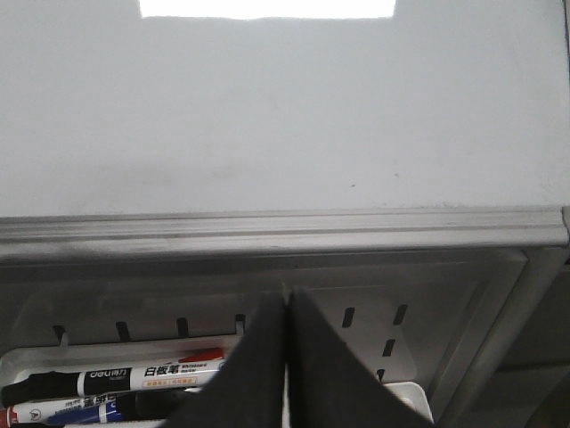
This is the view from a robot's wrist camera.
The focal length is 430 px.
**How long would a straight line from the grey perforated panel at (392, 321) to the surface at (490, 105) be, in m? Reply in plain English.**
I'd say 0.17 metres.

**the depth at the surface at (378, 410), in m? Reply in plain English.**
Estimated at 0.06 metres.

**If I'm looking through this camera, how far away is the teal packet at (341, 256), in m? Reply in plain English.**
I don't see any teal packet in this image.

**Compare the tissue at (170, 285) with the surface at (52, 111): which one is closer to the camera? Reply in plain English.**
I can't see the tissue here.

